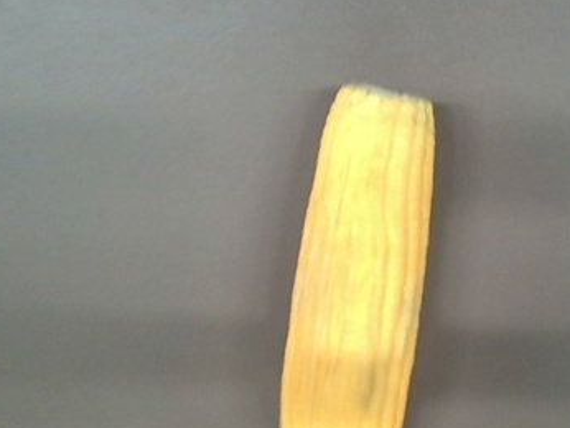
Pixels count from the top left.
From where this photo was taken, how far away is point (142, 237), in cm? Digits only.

28.5

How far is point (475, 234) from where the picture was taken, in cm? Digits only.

25.7

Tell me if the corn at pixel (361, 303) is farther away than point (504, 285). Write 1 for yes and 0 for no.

0

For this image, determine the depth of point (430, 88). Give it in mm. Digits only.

248

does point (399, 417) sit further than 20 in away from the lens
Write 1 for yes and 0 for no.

0

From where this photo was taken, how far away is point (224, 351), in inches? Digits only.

11.4

